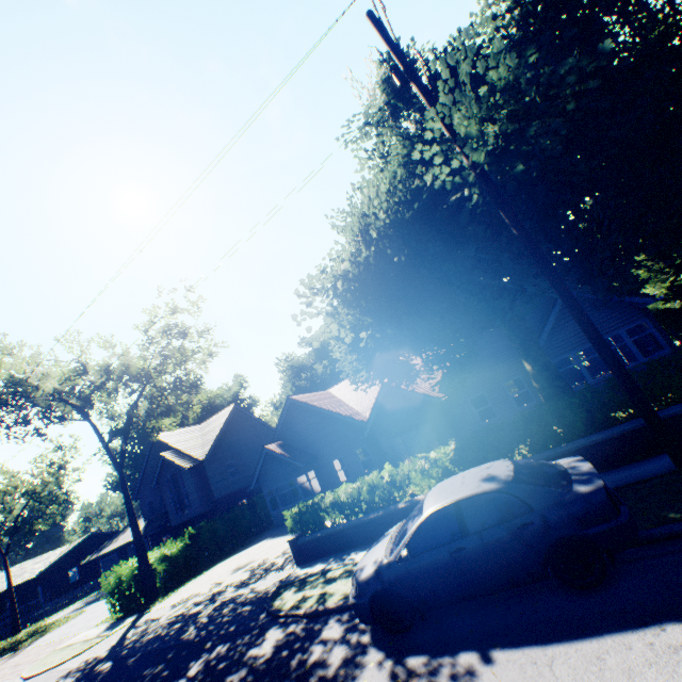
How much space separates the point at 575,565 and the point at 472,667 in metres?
1.99

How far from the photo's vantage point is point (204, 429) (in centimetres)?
3453

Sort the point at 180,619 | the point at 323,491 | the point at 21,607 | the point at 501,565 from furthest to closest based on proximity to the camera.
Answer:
the point at 21,607, the point at 323,491, the point at 180,619, the point at 501,565

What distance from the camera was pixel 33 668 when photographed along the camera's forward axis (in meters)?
15.1

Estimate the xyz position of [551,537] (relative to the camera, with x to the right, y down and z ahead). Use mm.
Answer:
(3033, 2833, 4914)

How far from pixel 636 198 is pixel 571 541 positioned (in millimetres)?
7854

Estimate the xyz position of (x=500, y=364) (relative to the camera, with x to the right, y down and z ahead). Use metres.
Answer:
(8.60, 1.29, 18.41)

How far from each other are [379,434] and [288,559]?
859cm

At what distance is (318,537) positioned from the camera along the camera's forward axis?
464 inches

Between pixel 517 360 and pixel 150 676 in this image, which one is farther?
pixel 517 360

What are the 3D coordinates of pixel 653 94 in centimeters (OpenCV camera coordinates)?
(789, -622, 860)

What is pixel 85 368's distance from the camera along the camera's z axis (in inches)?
829

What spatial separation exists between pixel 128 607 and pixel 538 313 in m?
26.2

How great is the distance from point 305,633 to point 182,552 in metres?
17.7

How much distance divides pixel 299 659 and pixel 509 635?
4.02 meters

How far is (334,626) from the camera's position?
6.96 metres

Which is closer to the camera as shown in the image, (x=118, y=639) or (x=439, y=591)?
(x=439, y=591)

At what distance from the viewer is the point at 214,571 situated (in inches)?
725

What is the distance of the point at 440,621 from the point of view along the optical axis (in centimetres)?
552

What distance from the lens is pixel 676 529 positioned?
495cm

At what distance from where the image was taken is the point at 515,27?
844 cm

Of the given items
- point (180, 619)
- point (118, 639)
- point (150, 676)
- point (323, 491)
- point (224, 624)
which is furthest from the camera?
point (323, 491)

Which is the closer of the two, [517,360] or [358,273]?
[358,273]
